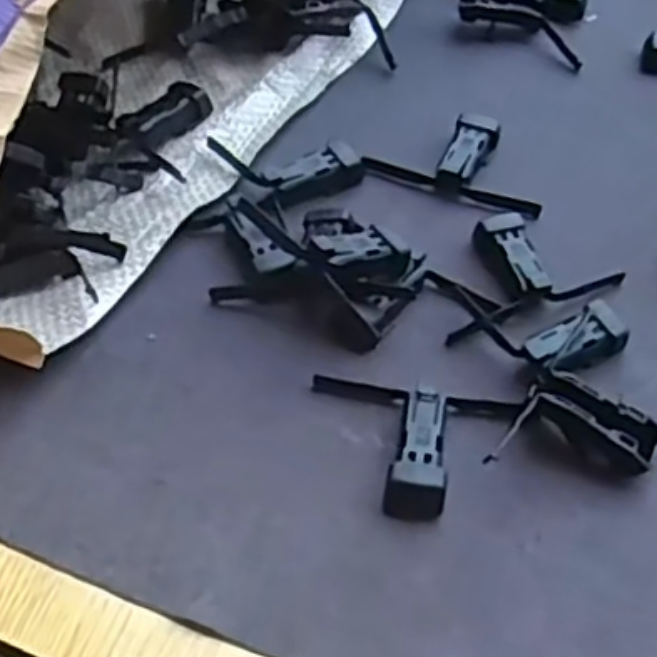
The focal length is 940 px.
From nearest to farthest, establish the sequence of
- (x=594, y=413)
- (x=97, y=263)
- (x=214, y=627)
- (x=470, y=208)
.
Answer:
1. (x=214, y=627)
2. (x=594, y=413)
3. (x=97, y=263)
4. (x=470, y=208)

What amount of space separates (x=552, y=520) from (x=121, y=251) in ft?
0.65

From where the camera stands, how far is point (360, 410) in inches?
14.01

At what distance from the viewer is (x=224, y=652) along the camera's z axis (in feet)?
0.98

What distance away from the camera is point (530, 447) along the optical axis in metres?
0.35

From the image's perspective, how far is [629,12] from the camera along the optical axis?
52.5cm

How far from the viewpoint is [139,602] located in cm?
31.0

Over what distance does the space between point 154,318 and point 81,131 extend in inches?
3.80

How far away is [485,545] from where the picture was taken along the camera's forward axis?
0.32 m

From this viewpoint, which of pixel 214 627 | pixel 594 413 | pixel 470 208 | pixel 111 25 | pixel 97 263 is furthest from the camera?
pixel 111 25

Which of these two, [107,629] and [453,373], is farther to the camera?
[453,373]

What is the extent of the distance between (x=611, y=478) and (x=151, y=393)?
0.566 ft

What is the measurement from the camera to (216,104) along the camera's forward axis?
461 mm

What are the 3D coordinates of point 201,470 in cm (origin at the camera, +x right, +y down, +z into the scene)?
(-4.5, 5.0, 33.9)

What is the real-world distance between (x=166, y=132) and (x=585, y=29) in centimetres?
24.3

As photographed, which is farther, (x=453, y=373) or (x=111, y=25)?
(x=111, y=25)

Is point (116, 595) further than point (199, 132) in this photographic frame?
No

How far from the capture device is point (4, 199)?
0.37 metres

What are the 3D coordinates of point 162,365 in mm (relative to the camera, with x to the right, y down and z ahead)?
(-64, 14, 368)

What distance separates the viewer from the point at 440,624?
0.996 feet

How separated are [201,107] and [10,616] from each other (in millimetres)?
244

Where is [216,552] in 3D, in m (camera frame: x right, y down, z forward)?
(-0.037, 0.074, 0.318)

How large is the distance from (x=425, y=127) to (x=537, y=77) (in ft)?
0.26
